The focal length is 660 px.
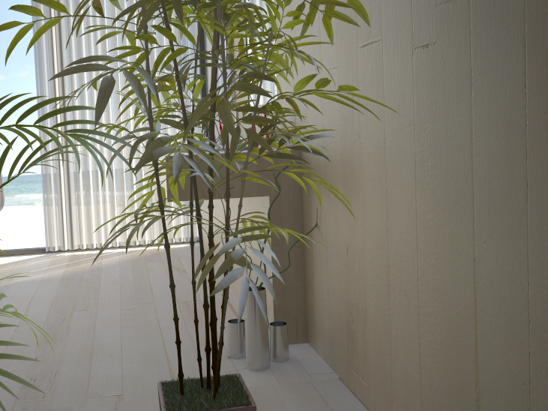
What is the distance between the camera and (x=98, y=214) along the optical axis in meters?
4.86

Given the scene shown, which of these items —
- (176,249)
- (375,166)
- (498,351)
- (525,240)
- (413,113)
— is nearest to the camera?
(525,240)

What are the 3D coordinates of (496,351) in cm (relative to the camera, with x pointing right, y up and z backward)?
(43, -28, -134)

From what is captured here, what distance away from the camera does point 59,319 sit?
10.2ft

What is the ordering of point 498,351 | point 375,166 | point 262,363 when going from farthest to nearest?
point 262,363, point 375,166, point 498,351

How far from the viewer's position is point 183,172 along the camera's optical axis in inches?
57.8

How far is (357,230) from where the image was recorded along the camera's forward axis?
2.05 m

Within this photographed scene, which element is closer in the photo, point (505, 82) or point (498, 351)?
point (505, 82)

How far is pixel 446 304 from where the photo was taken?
1528 mm

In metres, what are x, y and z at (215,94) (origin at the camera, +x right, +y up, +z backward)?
(-0.13, 0.24, -1.44)

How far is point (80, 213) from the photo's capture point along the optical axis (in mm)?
4817

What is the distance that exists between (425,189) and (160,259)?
126 inches

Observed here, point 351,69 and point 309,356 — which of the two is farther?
point 309,356

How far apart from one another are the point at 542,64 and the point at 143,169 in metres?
3.82

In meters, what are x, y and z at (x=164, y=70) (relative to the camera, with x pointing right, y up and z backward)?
(-0.81, 1.01, -4.85)

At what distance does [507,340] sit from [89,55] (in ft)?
13.4

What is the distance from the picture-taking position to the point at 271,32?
50.9 inches

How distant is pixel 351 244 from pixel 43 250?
343cm

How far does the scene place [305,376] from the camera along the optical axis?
2.34 metres

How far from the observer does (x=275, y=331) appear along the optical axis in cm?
247

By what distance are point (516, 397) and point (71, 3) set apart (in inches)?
170

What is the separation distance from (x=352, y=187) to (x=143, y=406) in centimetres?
95

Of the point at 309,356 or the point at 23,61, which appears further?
the point at 23,61
